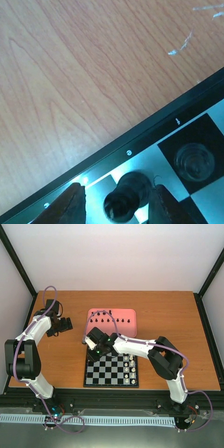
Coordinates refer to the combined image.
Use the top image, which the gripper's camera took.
* **the board at (203, 96) lateral side relative to the gripper:** right
* **Image up/down needed from the tool axis for the board at (203, 96):** up
* **viewer distance to the board at (203, 96):** 4.7 inches
